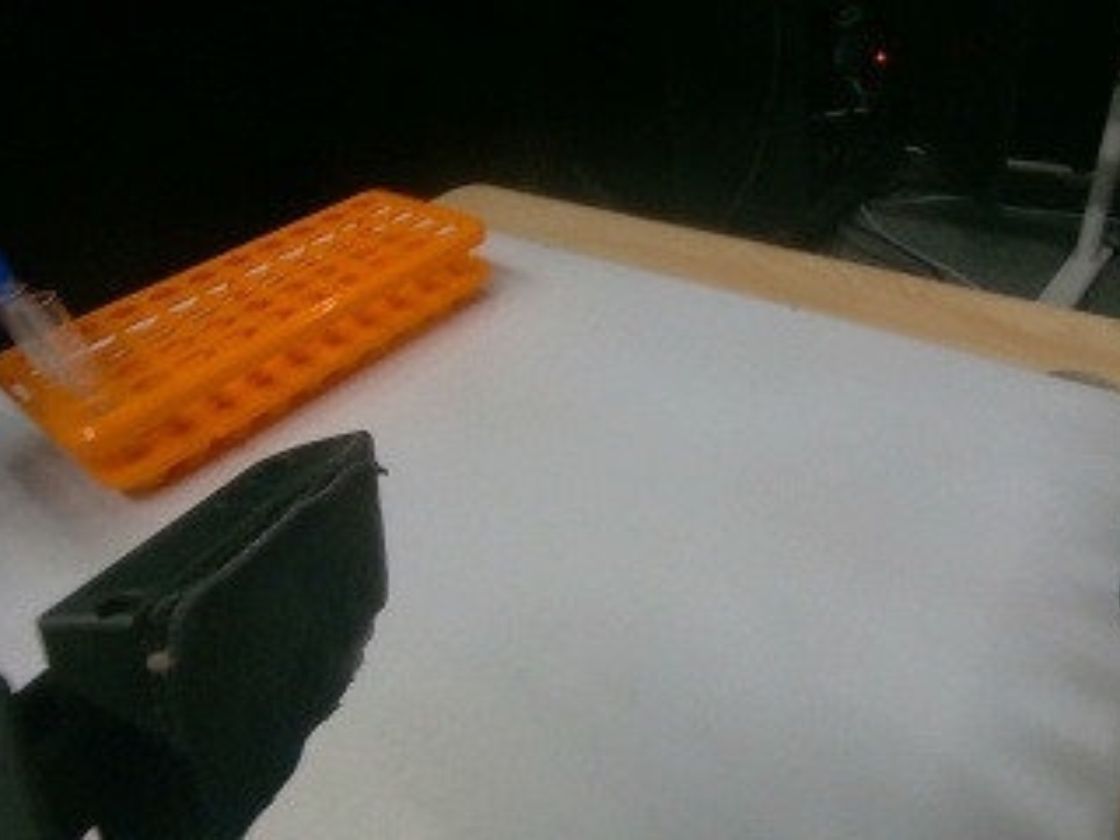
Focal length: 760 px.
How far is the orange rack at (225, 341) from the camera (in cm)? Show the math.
Physical size ≈ 23.4 cm
Opposite edges: (47, 433), (482, 239)
Size in pixels = √((482 − 47)² + (433 − 239)²) = 476 px
Depth = focal length × physical size / size in pixels = 760 × 23.4 / 476 = 37.4 cm
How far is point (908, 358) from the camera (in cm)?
38.8
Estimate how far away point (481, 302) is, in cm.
48.0
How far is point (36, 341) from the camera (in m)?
0.330
